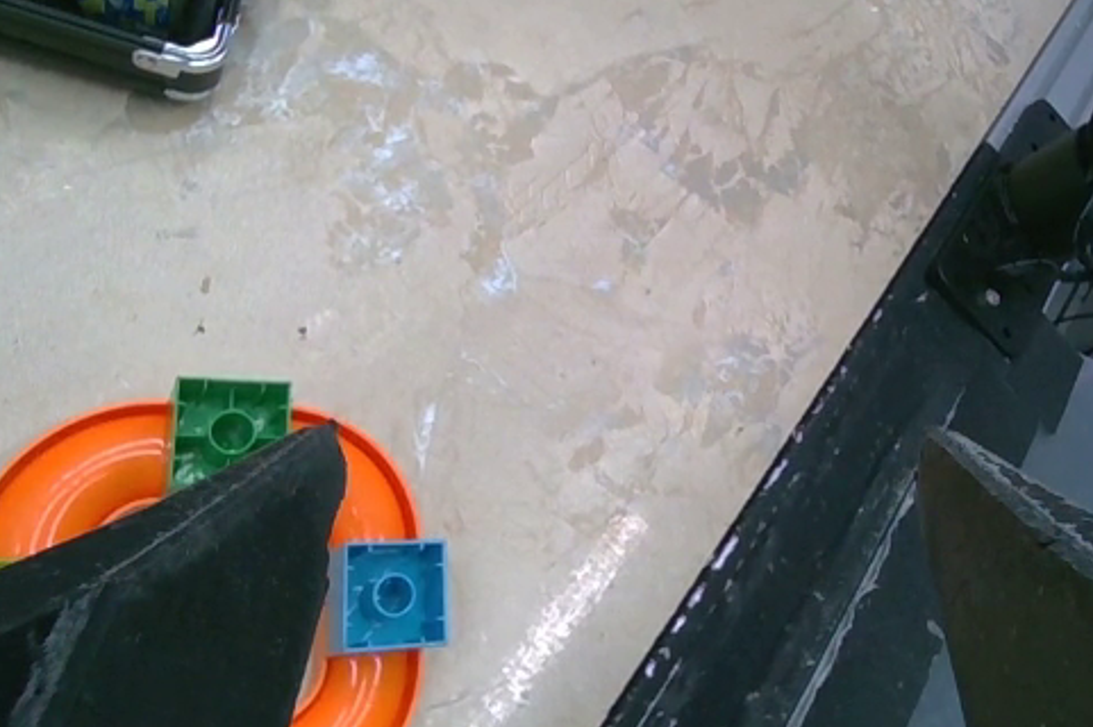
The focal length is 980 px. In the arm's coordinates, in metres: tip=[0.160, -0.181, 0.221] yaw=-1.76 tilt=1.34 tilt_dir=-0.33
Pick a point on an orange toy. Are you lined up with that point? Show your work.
Orange toy: pixel (78, 462)
Spot straight below the gripper: (314, 614)
Offset right in the image ≈ -0.076 m
Offset up in the image ≈ 0.035 m
Image right, in the arm's axes = (cos(yaw), sin(yaw)) = (cos(-1.76), sin(-1.76)) = (-0.188, -0.982)
Image up, in the arm's axes = (-sin(yaw), cos(yaw)) = (0.982, -0.188)
Move = offset right × image right + offset up × image up = -0.076 × (-0.188, -0.982) + 0.035 × (0.982, -0.188) = (0.049, 0.068) m
Goal = tip + move = (0.160, -0.181) + (0.049, 0.068) = (0.209, -0.113) m
Length of the move = √(0.049² + 0.068²) = 0.084 m
Lined up (within 0.02 m)? 0.084 ≥ 0.02, so no
